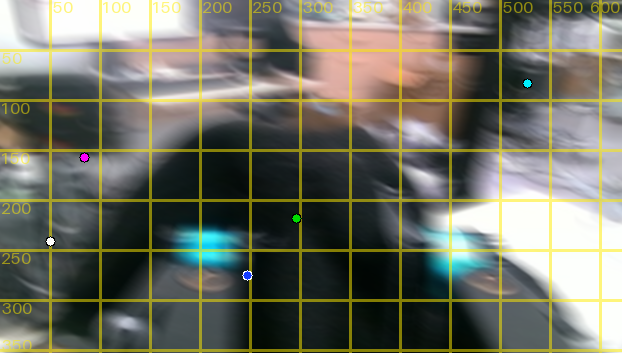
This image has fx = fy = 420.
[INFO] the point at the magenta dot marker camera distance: 2.49 m.
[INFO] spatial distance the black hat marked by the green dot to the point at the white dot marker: 1.52 m.
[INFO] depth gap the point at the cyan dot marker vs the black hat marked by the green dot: 3.60 m.
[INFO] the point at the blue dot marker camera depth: 0.08 m.
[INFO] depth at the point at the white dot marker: 1.31 m.
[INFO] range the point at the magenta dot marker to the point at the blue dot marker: 2.79 m.
